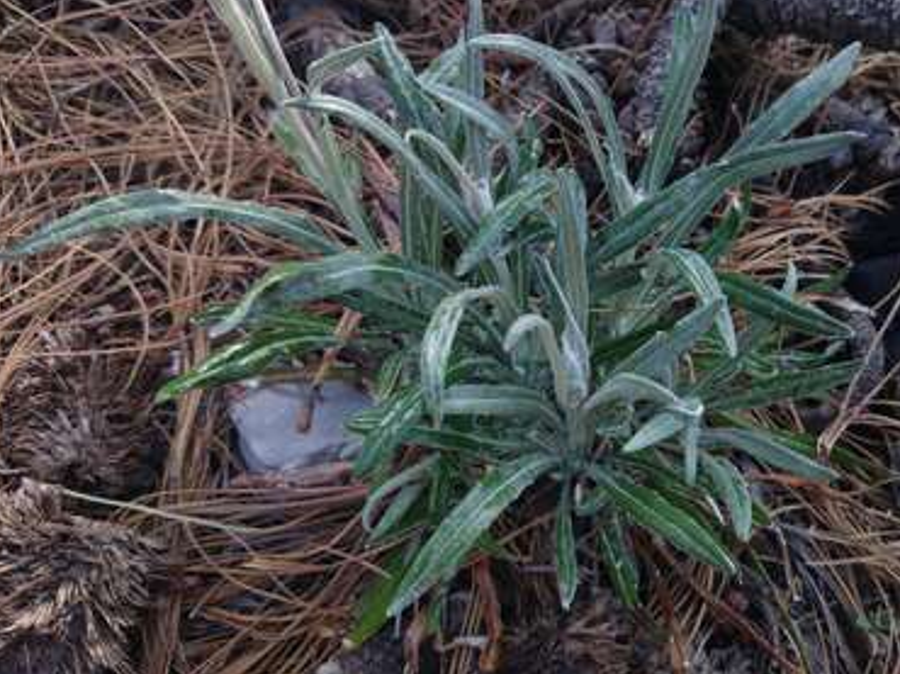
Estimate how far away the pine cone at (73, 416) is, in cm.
42.7
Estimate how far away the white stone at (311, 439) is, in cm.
43.7
